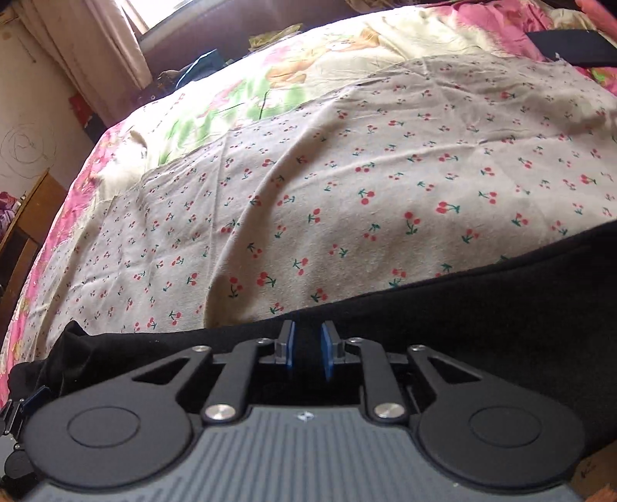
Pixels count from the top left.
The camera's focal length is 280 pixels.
Between the cream sheet at (347, 185) and the spot at pixel (219, 236), what's closest to the camera? The cream sheet at (347, 185)
What's the distance between the cream sheet at (347, 185) and the spot at pixel (64, 194), in mm? 1585 mm
Is it more than 90 mm from the camera to the spot at pixel (374, 183)? True or false? True
Assess if the spot at pixel (193, 90) is at a larger distance from the camera than the spot at pixel (519, 223). True or false? True
Camera distance of the spot at pixel (298, 158), in mm? 287 mm
Distance of the spot at pixel (435, 301) from the lens, in mm? 146 mm
Please tell me the depth of the spot at pixel (64, 194) as seen from the camera. In mm, please. 1092 mm
Judging from the image, how far is the spot at pixel (219, 236) from the spot at pixel (435, 301), in mm? 216 mm
